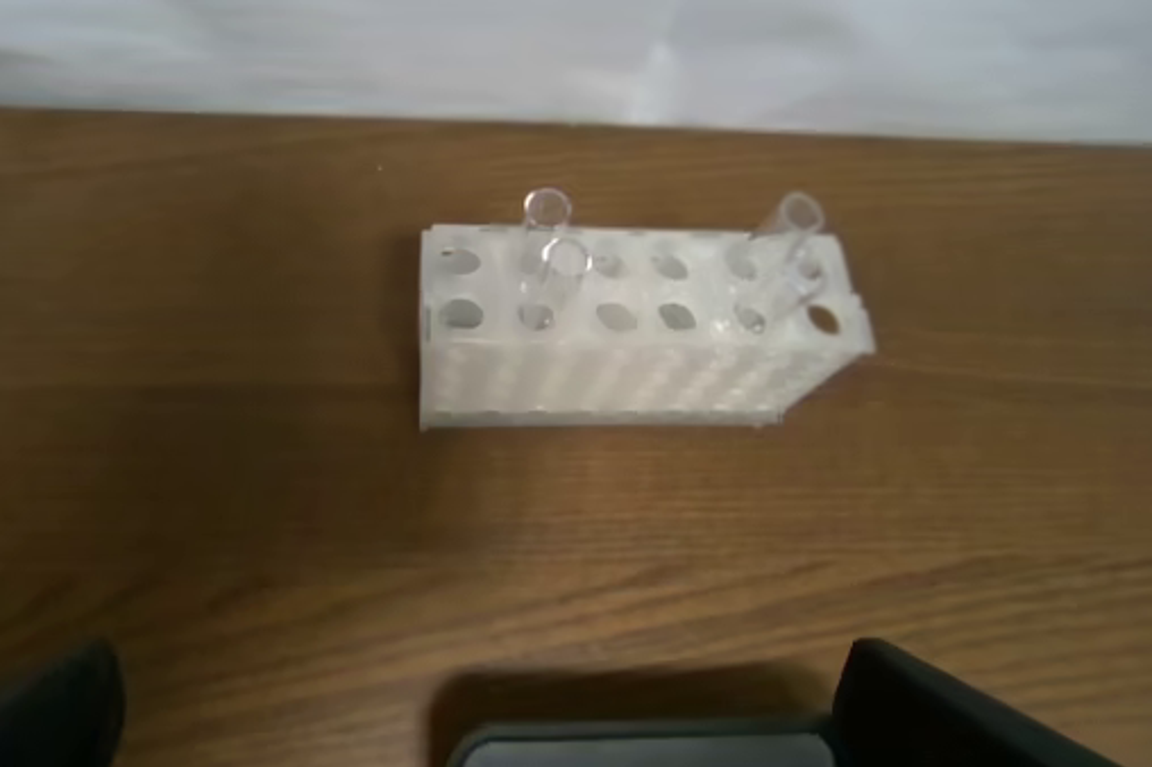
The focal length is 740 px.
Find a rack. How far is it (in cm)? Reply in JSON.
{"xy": [638, 343], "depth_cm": 28.6}
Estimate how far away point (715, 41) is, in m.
0.387
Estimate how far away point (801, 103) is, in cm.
42.8
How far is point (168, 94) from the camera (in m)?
0.407
